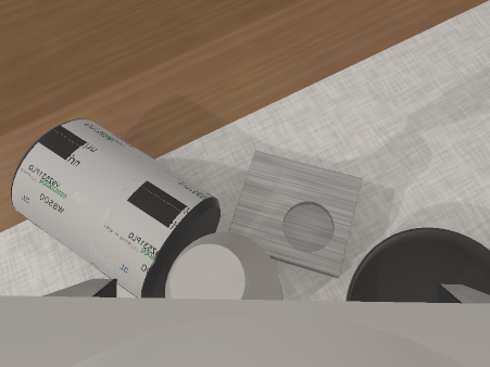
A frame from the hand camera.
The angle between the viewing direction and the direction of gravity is 18°.
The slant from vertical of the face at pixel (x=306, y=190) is 90°.
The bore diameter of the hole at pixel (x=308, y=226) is 35 millimeters.
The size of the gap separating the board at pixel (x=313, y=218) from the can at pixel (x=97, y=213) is 8 millimeters.
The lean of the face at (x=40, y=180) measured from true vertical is 71°.
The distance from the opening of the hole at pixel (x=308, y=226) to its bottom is 8 millimeters.
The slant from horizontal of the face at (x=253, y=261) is 61°.
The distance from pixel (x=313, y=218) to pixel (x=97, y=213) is 142 millimeters.
